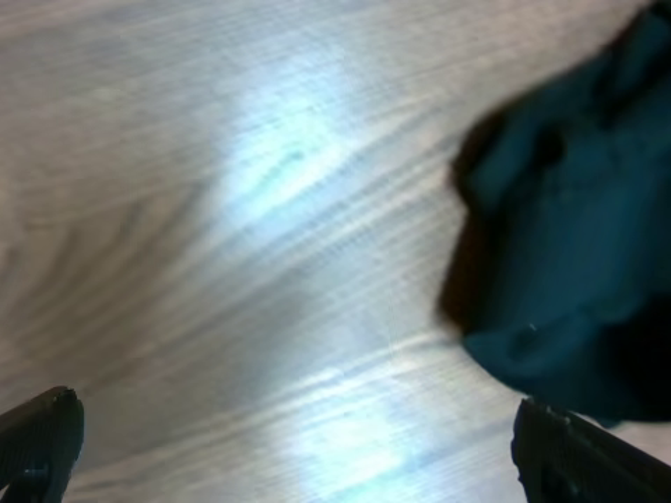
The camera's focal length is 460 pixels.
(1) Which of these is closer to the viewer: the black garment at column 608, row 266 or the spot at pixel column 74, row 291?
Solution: spot at pixel column 74, row 291
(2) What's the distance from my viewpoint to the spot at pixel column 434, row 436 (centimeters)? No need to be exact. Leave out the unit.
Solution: 28
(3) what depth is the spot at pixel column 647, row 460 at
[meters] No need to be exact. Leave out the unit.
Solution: 0.07
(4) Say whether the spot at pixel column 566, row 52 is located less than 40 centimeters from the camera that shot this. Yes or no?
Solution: yes
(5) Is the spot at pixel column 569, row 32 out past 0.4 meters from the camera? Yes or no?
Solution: no
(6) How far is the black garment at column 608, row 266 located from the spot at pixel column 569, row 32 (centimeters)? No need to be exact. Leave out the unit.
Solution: 13
